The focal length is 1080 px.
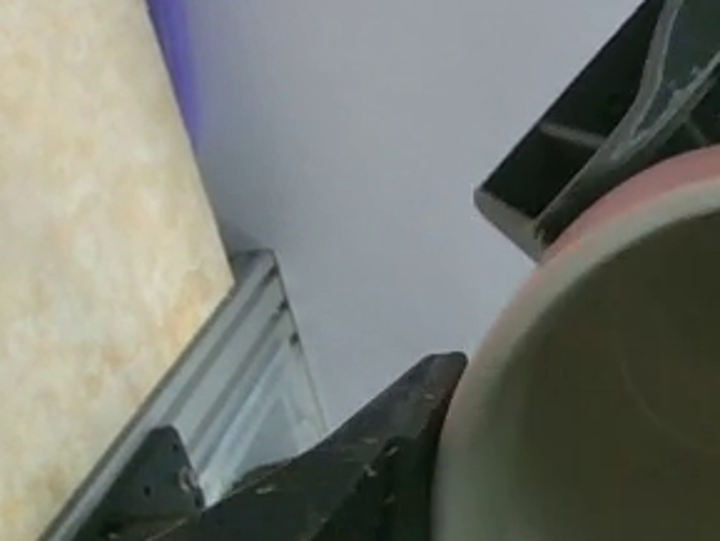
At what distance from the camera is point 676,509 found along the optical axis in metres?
0.159

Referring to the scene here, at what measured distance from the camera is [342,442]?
0.113m

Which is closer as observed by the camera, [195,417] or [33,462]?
[33,462]

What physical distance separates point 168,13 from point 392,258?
23.8 cm

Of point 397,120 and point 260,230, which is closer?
point 397,120

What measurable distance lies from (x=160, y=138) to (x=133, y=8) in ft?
0.268

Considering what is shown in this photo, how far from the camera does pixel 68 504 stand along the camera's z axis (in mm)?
602

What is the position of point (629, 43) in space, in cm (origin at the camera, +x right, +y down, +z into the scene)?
(6.2, -5.2, 24.1)

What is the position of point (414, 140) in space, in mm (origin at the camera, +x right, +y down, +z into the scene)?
(43, -95, 801)

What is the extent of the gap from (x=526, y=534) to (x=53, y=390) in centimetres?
49.2

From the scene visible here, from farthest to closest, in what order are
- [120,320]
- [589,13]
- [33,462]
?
[589,13] → [120,320] → [33,462]

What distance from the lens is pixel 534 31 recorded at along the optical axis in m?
0.742

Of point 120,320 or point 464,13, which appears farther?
point 464,13

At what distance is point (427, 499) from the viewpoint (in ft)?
0.387

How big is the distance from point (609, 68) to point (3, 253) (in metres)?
0.402

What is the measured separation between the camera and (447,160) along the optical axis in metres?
0.803

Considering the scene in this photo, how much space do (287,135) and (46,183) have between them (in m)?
0.244

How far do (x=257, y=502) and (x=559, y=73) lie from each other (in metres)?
0.689

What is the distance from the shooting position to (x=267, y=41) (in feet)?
2.609

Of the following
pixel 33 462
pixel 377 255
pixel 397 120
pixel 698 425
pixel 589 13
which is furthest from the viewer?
pixel 377 255

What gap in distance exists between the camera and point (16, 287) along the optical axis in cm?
58.1

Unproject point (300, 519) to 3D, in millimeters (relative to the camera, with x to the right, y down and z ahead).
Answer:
(-4, 20, 92)

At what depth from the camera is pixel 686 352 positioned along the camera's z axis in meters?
0.168
